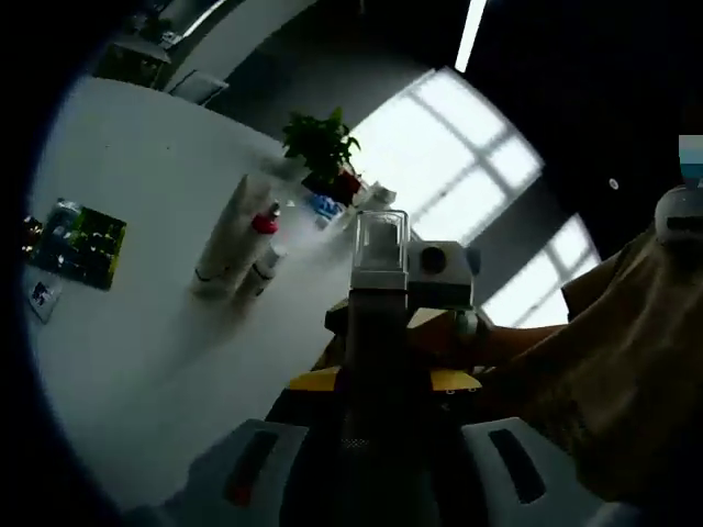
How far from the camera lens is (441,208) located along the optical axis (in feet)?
7.43

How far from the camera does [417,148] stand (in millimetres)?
2193

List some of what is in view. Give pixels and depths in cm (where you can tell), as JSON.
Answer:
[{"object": "white table", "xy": [154, 362]}, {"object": "potted plant", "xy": [320, 148], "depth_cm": 85.9}]

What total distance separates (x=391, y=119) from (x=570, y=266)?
2.72m

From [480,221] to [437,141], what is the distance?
3.183 ft

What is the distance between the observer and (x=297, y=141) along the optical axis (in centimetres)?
82.3

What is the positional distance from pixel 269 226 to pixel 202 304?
0.14 m

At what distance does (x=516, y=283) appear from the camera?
221.4 cm

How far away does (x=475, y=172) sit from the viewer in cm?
214.9

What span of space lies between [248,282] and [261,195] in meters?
0.12

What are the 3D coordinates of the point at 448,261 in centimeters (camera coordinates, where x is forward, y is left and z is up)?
(21.7, -7.1, 0.7)

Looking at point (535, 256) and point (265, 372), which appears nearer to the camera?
point (265, 372)

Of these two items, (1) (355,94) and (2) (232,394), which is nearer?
(2) (232,394)

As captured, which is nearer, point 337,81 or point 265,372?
point 265,372

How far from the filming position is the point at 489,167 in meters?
2.11

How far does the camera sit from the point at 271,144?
1.17 m

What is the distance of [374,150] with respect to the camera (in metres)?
2.26

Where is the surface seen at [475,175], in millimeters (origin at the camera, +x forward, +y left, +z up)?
(2153, -1059, 997)
